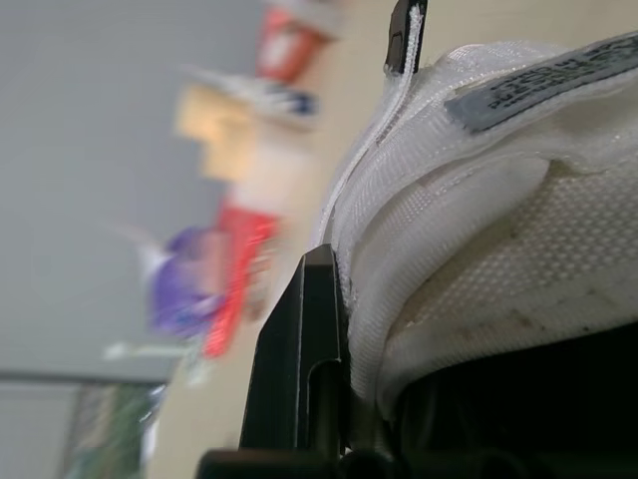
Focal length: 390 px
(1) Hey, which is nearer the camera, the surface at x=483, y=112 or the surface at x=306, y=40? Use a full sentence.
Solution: Between the surface at x=483, y=112 and the surface at x=306, y=40, the one more in the foreground is the surface at x=483, y=112.
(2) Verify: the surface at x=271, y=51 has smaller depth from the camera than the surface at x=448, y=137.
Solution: no
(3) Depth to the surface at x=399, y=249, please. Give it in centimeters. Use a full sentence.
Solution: Along the camera's viewing axis, the surface at x=399, y=249 is 6.1 centimetres out.
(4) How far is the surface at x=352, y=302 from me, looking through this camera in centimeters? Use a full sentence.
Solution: The surface at x=352, y=302 has a depth from the camera of 6.7 centimetres.
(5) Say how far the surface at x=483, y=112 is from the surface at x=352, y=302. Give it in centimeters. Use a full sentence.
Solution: The distance separating the surface at x=483, y=112 and the surface at x=352, y=302 is roughly 3.8 centimetres.
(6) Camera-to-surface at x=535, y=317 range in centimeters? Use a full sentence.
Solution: The surface at x=535, y=317 has a depth from the camera of 5.5 centimetres.
